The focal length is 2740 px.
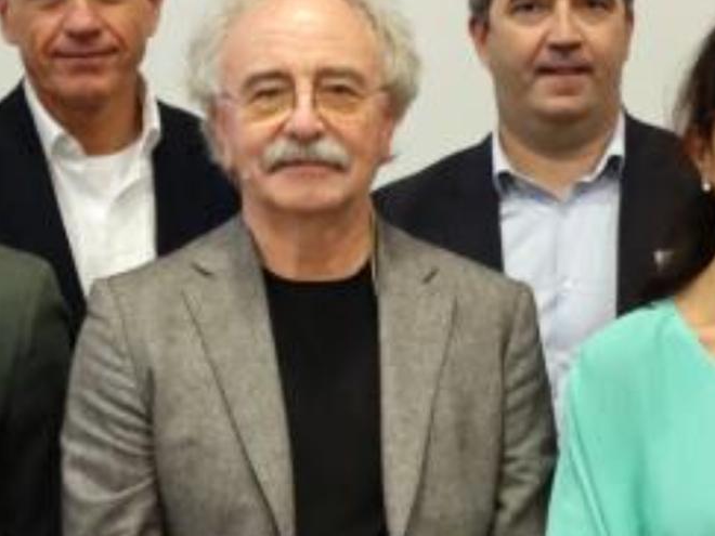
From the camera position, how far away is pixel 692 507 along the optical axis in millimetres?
2735

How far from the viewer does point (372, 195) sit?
3.31m

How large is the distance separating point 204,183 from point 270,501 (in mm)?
872

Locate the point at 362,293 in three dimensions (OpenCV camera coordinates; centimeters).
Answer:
(1, 3, 298)

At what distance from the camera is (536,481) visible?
2946 mm

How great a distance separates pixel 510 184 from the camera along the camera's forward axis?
344 centimetres

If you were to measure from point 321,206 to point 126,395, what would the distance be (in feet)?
0.94

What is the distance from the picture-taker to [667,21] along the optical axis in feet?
14.2

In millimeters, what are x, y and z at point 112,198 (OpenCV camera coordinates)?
(-318, -89, 3632)

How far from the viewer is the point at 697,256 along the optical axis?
293 cm

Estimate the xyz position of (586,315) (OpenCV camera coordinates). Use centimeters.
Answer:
(28, 6, 335)

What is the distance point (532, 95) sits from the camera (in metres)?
3.38

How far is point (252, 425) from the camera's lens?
2865 millimetres

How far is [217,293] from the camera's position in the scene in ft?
9.65
